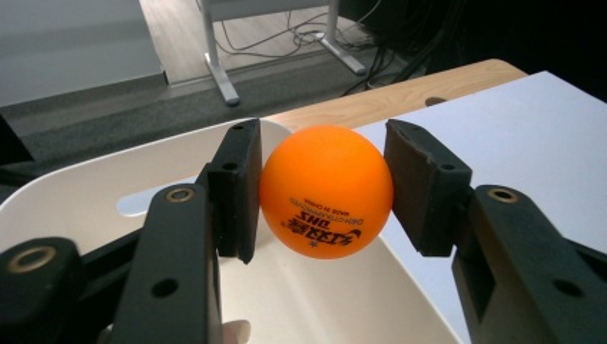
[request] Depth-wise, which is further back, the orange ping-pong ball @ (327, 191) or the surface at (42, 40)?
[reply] The surface at (42, 40)
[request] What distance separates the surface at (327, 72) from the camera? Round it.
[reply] 190 cm
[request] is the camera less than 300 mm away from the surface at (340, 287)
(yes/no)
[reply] Yes
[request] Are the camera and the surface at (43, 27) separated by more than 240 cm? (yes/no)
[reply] No
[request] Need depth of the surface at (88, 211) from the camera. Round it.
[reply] 22 cm
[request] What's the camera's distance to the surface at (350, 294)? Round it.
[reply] 23 cm
